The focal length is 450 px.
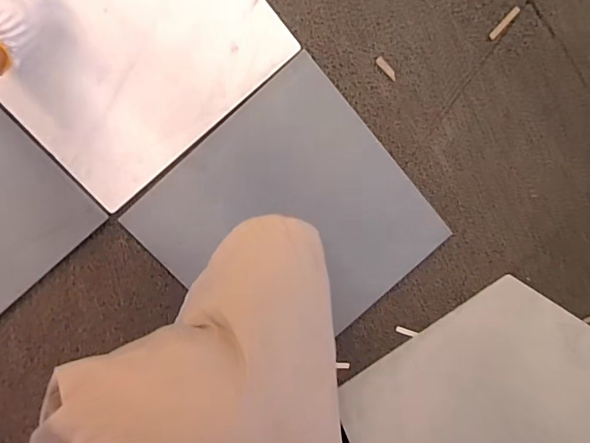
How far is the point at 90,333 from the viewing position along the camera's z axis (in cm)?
57.8

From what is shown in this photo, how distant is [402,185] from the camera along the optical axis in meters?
0.578

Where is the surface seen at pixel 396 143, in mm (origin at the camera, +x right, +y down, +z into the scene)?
(132, -101, 580)

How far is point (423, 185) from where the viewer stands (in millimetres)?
593

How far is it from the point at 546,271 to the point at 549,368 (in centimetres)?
19.7

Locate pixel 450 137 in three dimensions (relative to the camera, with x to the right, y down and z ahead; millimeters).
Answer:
(203, -110, 586)

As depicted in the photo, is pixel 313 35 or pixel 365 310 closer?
pixel 313 35

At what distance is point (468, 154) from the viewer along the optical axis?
59.1cm

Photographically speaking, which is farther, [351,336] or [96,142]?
[351,336]

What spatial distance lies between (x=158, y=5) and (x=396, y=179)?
1.149 feet

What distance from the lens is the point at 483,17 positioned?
56.6cm

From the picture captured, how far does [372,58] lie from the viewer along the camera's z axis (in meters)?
0.559

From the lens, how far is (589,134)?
1.990 ft

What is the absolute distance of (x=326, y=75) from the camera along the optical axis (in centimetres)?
55.5

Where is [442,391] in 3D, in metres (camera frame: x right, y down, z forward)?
(0.171, 0.196, 0.520)

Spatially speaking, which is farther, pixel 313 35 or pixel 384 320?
pixel 384 320

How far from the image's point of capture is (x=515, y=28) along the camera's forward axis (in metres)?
0.572

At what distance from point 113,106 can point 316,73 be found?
244mm

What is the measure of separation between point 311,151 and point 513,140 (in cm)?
27.2

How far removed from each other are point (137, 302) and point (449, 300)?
420 mm

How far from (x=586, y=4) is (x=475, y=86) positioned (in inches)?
7.03
